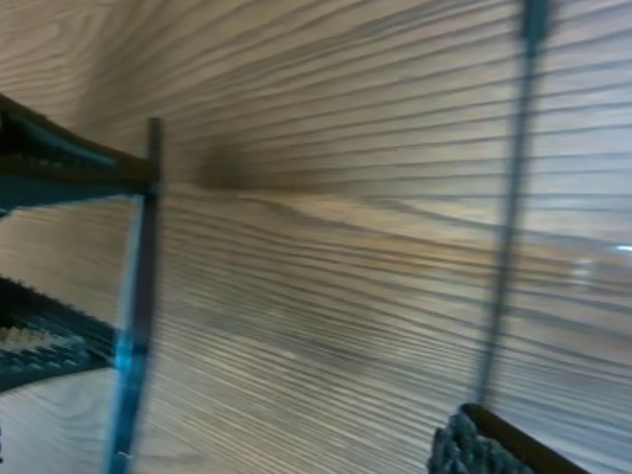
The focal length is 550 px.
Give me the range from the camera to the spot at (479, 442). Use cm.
9.6 centimetres
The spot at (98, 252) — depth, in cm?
37.7 centimetres
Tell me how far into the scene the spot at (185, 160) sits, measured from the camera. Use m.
0.322 metres
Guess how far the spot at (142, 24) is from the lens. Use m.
0.340 metres
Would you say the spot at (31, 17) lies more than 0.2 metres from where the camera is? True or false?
true
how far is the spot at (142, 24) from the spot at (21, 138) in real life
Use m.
0.184 metres
